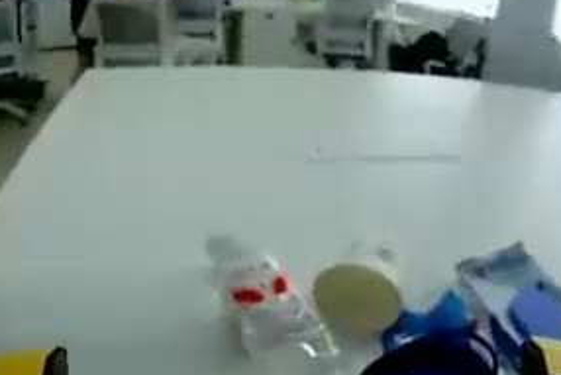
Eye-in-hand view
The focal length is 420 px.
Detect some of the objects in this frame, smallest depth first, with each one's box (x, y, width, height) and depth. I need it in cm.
- paper cup: [312, 240, 90, 98], 32.1 cm
- office chair: [445, 18, 43, 61], 274.7 cm

